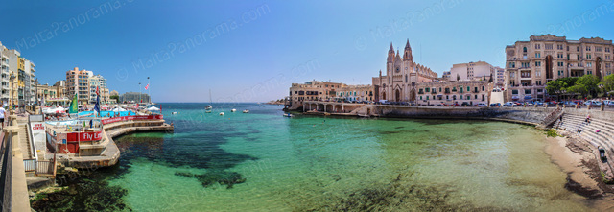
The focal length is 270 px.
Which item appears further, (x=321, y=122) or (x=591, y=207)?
(x=321, y=122)

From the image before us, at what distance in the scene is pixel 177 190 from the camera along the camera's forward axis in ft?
45.5

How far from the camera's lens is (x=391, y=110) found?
213ft

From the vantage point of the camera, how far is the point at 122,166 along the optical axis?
1852cm

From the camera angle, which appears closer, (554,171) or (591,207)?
(591,207)

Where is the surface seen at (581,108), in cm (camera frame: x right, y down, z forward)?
(3163, 33, 3141)

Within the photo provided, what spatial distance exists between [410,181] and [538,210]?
5353 mm

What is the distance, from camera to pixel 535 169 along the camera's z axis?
16.7 meters

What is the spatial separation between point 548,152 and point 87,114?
5003cm

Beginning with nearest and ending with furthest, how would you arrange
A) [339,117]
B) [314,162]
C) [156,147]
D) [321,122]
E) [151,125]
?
[314,162], [156,147], [151,125], [321,122], [339,117]

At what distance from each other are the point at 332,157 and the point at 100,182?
582 inches

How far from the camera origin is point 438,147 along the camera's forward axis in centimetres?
2486

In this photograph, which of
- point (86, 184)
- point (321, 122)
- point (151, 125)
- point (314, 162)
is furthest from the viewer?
point (321, 122)

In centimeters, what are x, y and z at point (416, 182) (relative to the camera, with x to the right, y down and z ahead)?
(590, 412, 1466)

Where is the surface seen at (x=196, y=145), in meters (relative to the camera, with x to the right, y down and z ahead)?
(-11.18, 3.97, 27.53)

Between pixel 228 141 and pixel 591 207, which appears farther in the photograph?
pixel 228 141

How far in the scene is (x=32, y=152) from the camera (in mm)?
15312

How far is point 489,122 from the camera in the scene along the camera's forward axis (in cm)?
4756

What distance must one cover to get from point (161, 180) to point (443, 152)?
2080cm

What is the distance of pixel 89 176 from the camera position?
15.9m

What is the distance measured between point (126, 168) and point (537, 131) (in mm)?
43448

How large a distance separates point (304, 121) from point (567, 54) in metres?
60.2

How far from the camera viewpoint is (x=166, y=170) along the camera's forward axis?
58.3 feet
